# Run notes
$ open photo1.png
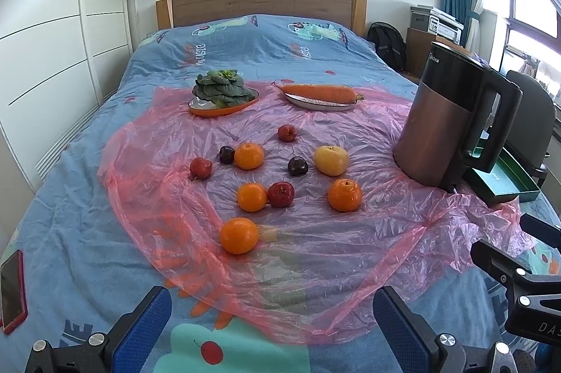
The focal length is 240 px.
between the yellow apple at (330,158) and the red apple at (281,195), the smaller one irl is the red apple.
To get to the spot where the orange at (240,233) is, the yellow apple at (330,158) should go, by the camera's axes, 119 millimetres to the left, 104 millimetres down and 80 millimetres back.
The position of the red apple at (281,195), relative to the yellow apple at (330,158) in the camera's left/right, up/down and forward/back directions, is 74 millimetres to the left, 59 millimetres down and 37 millimetres back.
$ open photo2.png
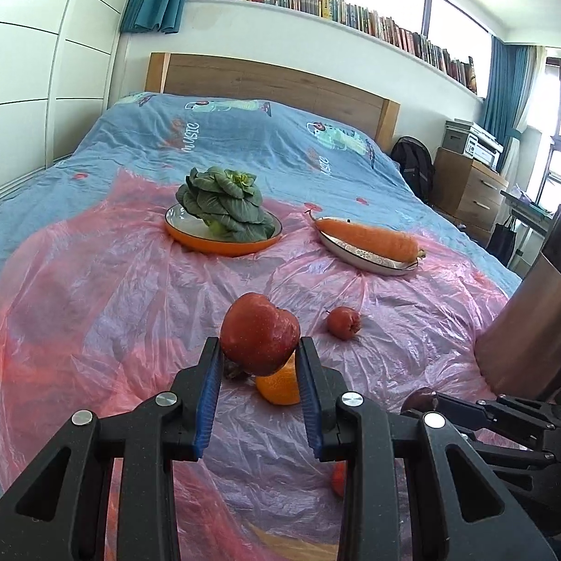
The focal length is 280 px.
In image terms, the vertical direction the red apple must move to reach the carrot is up.
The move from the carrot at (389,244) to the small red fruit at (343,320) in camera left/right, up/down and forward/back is 133 millimetres to the left, 93 millimetres down and 164 millimetres back.
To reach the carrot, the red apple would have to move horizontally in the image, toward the right.
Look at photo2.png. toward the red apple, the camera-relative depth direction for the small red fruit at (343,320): closer
